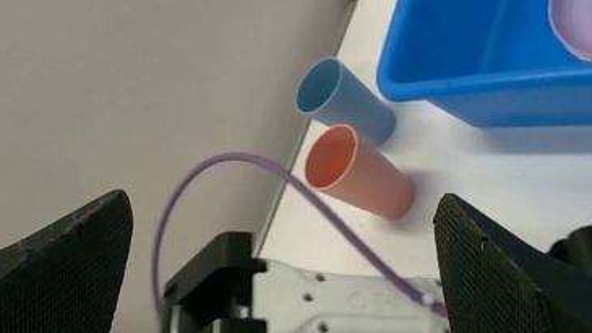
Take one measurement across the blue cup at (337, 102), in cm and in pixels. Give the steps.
True size ≈ 14.4 cm
Edges: (307, 72), (381, 144)
Size in the image = √((381 − 307)² + (144 − 72)²) = 103 px
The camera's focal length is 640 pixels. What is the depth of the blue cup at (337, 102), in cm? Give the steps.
Depth = focal length × true size / size in the image = 640 × 14.4 / 103 = 89.5 cm
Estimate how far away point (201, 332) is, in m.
0.405
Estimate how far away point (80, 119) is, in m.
0.887
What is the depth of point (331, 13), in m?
1.176
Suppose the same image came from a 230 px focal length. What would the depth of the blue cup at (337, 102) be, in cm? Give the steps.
Depth = focal length × true size / size in the image = 230 × 14.4 / 103 = 32.2 cm
